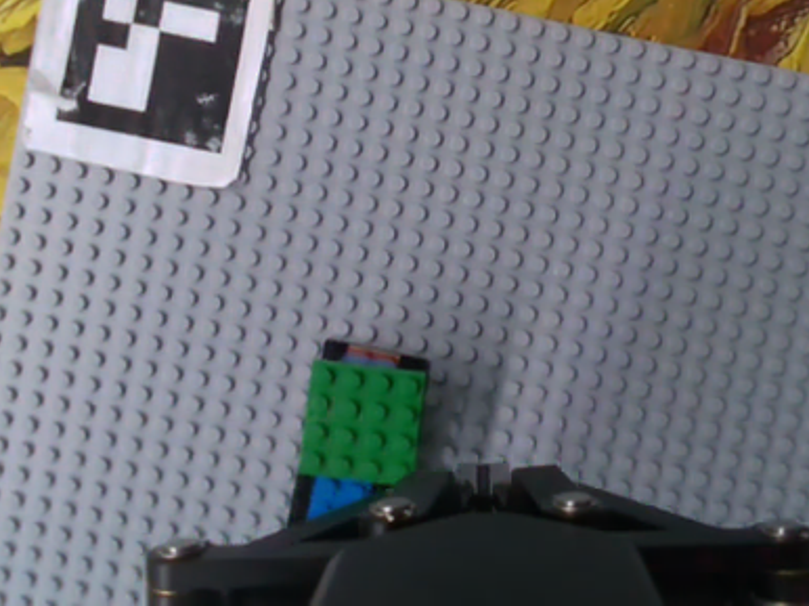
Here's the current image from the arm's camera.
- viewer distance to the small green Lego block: 27 centimetres
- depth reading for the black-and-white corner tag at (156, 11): 29 centimetres
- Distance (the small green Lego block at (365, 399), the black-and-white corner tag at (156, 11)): 13 centimetres
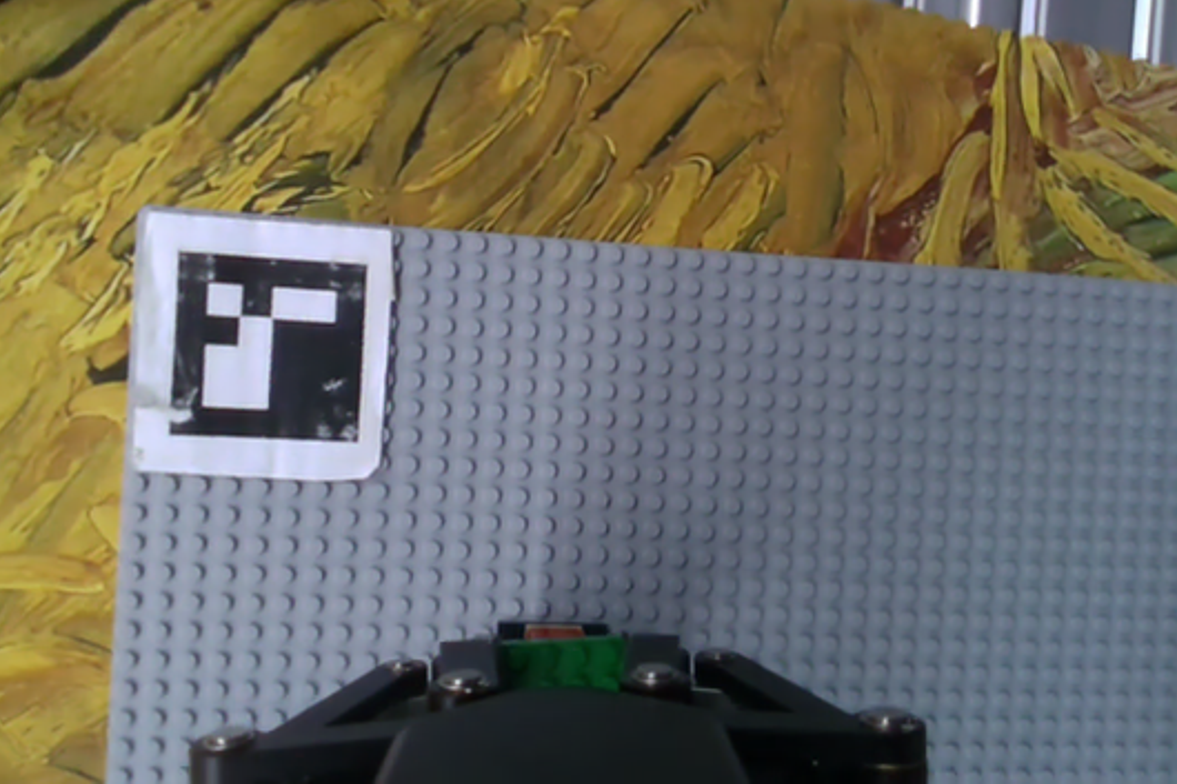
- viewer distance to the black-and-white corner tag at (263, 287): 28 centimetres
